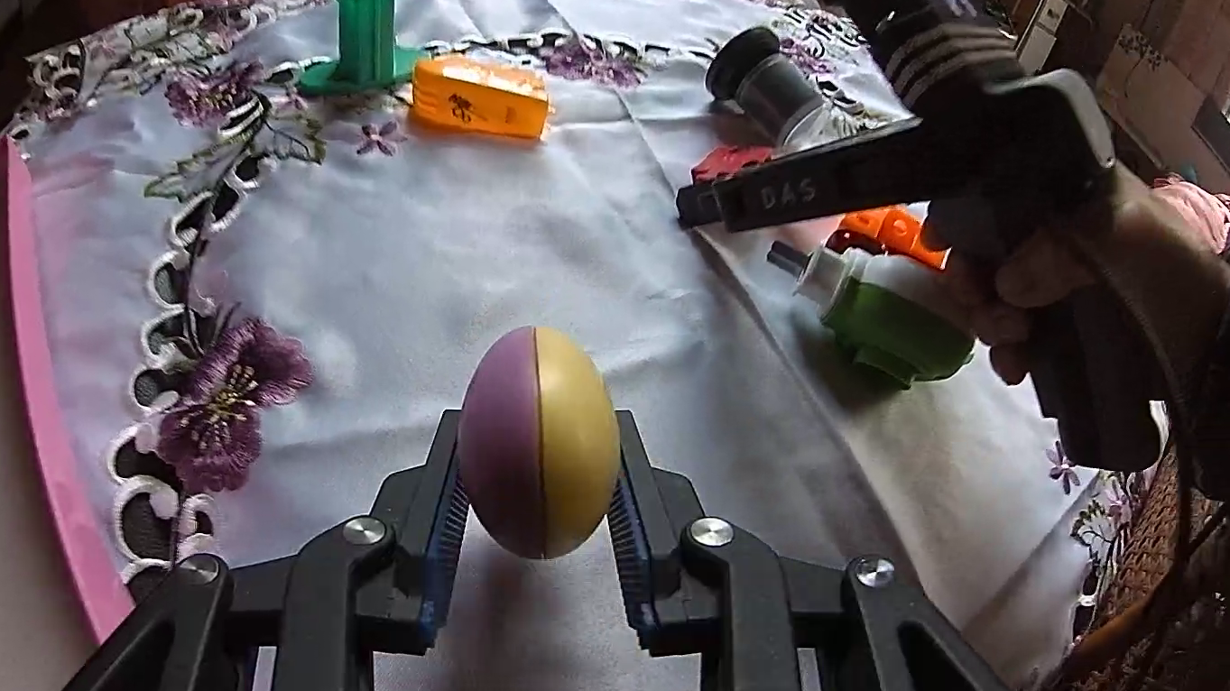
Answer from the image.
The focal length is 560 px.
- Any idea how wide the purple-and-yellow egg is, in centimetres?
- 2.6 centimeters
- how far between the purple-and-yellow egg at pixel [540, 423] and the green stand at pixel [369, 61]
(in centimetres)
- 24.6 centimeters
